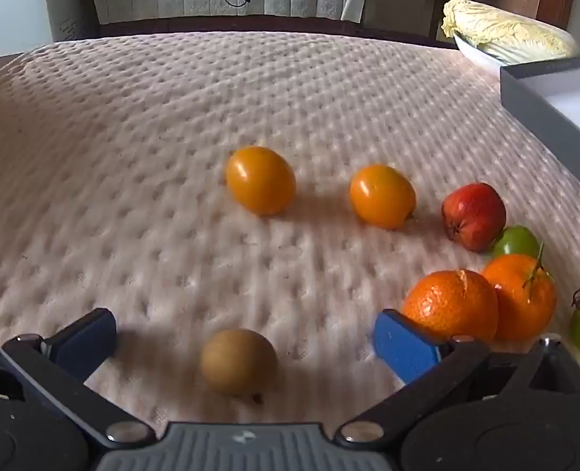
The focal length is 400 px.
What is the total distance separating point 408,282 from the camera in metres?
0.181

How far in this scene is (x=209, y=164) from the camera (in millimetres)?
238

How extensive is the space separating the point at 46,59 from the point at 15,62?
43 mm

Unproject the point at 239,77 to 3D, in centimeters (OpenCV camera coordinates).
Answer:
(-4.4, -14.2, 33.6)

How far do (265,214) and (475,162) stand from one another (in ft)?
0.552

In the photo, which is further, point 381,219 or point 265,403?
point 381,219

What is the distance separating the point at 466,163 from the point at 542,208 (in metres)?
0.065

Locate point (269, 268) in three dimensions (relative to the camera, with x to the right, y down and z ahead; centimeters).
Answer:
(-0.9, 1.5, 18.2)

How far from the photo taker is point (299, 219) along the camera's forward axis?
0.679ft

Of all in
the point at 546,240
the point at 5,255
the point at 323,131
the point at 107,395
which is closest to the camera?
the point at 107,395

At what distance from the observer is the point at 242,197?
193mm

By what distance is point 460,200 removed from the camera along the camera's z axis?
192 millimetres

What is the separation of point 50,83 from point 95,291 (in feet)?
0.921

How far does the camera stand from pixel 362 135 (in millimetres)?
277

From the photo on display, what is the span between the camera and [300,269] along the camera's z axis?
182 millimetres

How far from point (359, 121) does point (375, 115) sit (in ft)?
0.069

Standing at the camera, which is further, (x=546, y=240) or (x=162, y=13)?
(x=162, y=13)

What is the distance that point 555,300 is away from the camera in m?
0.146

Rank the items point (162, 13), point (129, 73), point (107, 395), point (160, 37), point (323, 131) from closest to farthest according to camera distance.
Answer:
point (107, 395) < point (323, 131) < point (129, 73) < point (160, 37) < point (162, 13)

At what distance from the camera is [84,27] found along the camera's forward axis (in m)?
1.553

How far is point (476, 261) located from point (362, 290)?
0.226 ft

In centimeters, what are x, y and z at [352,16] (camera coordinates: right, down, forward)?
(29.3, -94.5, 153.9)

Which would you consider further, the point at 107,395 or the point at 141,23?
the point at 141,23
